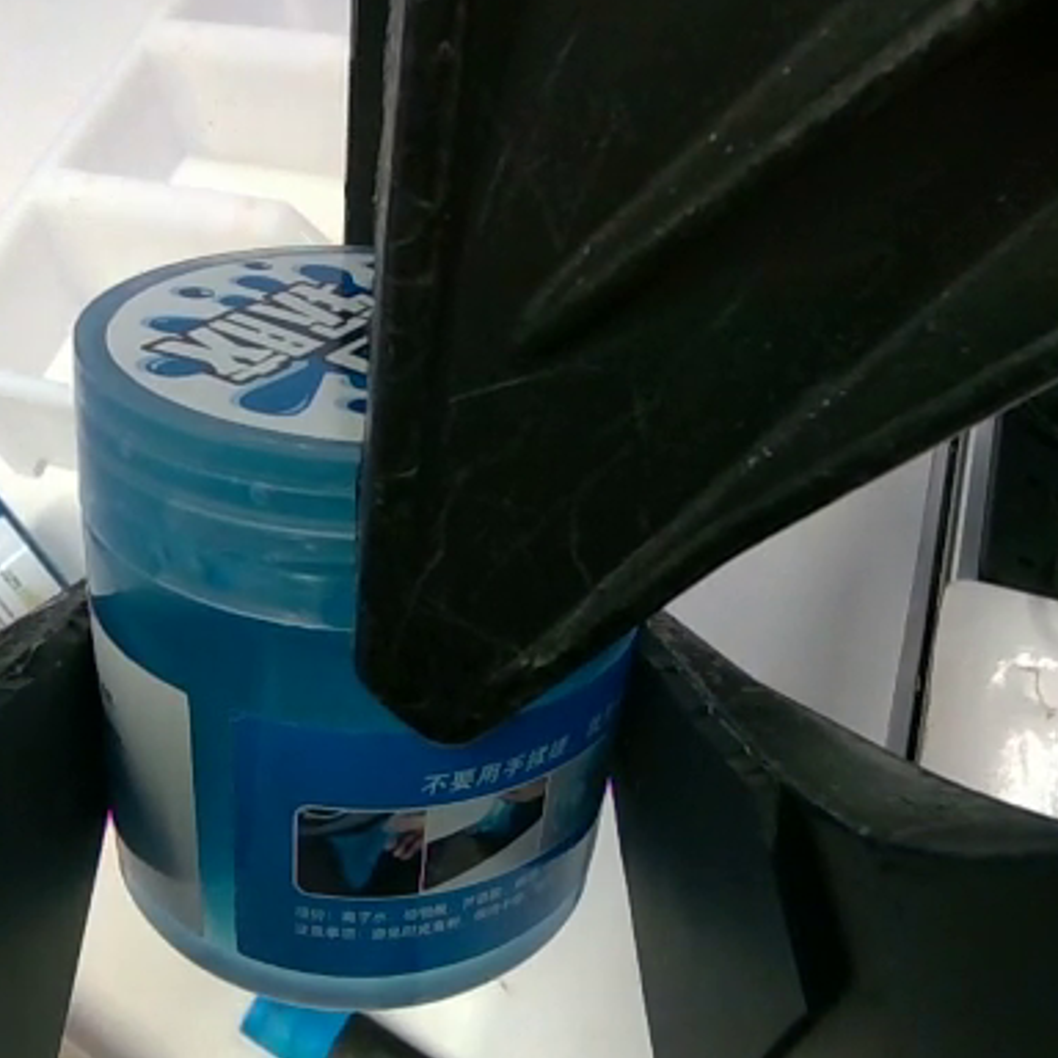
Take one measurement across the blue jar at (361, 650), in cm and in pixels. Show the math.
True size: about 9.0 cm
Opposite edges: (315, 250), (402, 1003)
Size in pixels = sqrt((402 - 315)^2 + (1003 - 250)^2) = 758 px
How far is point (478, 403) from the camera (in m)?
0.08
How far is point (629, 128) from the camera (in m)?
0.07
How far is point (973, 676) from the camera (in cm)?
40.9
